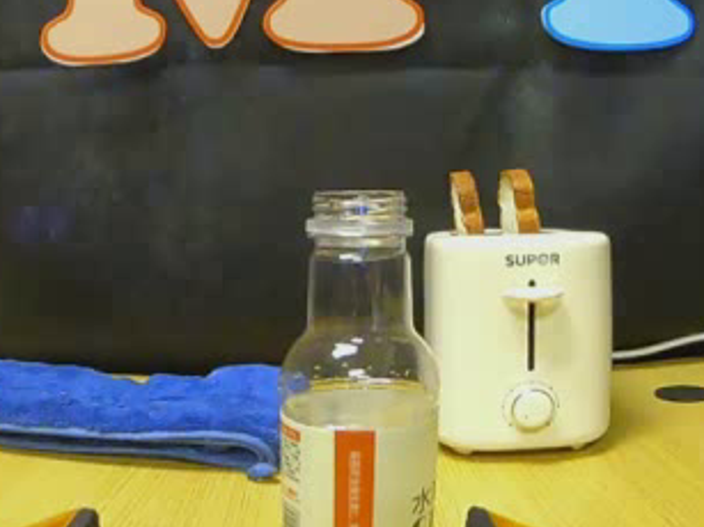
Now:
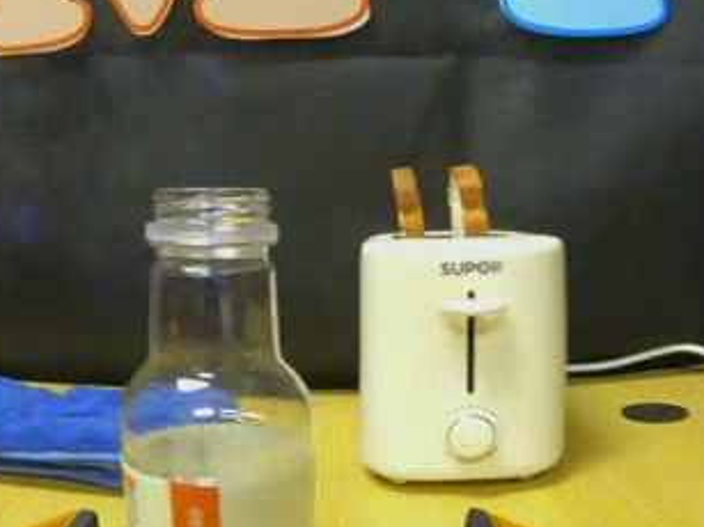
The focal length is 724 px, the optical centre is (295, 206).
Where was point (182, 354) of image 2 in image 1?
[334, 326]
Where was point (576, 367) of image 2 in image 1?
[617, 352]
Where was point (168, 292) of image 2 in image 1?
[323, 275]
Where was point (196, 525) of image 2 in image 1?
[354, 466]
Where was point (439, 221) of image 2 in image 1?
[493, 219]
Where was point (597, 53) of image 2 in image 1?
[630, 65]
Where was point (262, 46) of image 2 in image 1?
[326, 59]
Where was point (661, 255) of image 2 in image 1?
[687, 252]
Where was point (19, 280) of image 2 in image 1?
[94, 277]
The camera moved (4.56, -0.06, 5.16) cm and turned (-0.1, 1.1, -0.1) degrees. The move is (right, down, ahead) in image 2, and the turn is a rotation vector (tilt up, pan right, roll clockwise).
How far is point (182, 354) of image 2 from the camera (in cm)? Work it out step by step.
Match in image 1: (334, 326)
Lens distortion: too large to triangulate
Depth by eye ≈ 21.6 cm
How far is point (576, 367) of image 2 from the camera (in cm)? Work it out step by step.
Match in image 1: (617, 352)
Lens distortion: too large to triangulate
Depth by eye ≈ 64.6 cm
